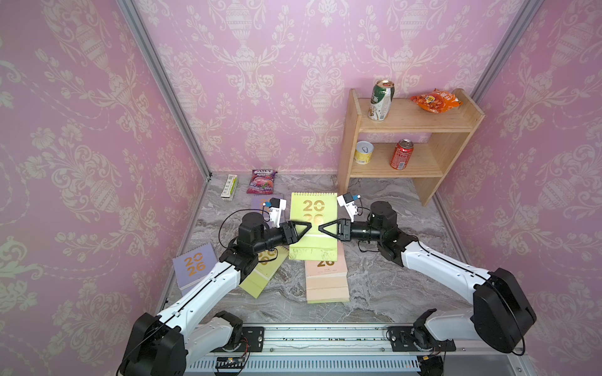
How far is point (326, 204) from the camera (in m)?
0.74
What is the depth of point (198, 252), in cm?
94.7
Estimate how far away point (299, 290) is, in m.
0.85
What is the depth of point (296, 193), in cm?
76.2
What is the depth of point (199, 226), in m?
1.03
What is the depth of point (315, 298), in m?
0.83
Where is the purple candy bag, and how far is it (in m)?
(261, 182), 1.146 m
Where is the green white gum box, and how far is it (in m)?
(228, 191), 1.095 m
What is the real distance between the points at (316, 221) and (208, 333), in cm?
40.8
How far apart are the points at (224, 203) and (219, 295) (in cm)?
65.2
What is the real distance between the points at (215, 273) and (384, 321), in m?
0.59
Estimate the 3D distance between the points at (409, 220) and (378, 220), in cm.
49.9
